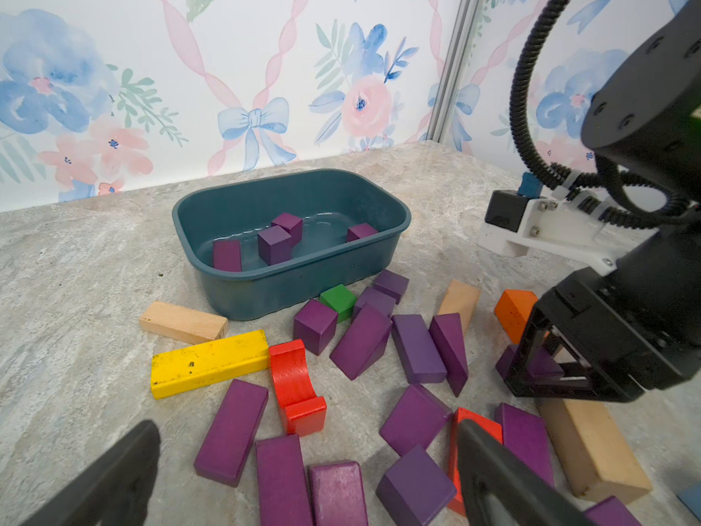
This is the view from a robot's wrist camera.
Input: Relative to the gripper in the camera image, which side does the yellow bar located at (216, 361) leave unoccupied, right or left?
Output: right
Input: Is the gripper's right side, from the camera's view, the side facing the tan block located at (179, 323)?
Output: no
Input: Starting your eye at the purple cube located at (420, 414) in the image and moving it to the tan block located at (179, 323), does your gaze move left or right?
Output: left
Input: When pixel columns are numbered from the left, which object has the smaller column index, the yellow bar located at (216, 361) or the purple cube located at (420, 414)?
Output: the yellow bar
